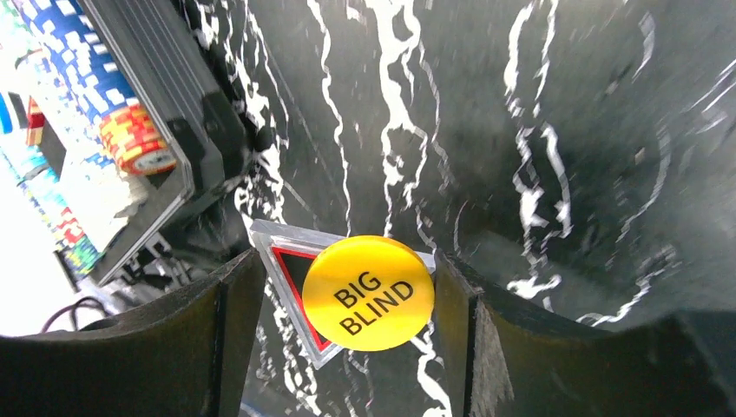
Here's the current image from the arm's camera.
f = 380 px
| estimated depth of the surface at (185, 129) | 8 in |
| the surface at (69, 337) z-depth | 2 in |
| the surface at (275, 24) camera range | 7 in |
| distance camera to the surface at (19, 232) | 25 in |
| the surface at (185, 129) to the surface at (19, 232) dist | 27 in |
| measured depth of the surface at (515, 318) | 3 in |
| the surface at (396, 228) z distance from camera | 8 in |
